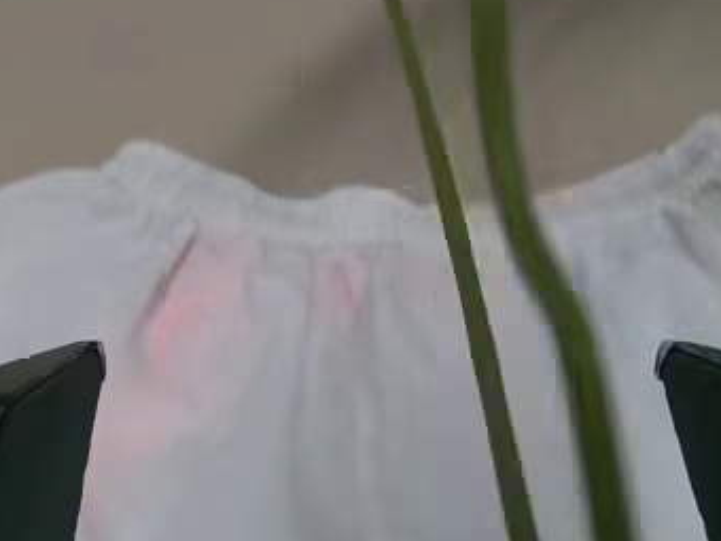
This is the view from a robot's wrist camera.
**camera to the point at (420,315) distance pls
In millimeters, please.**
261 millimeters from the camera.

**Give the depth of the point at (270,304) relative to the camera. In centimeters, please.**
26.4 centimeters.

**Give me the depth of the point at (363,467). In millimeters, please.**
227 millimeters, roughly.

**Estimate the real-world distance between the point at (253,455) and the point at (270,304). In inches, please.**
Around 2.1 inches.

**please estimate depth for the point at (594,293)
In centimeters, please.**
26.9 centimeters, roughly.

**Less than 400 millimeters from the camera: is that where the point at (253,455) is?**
Yes

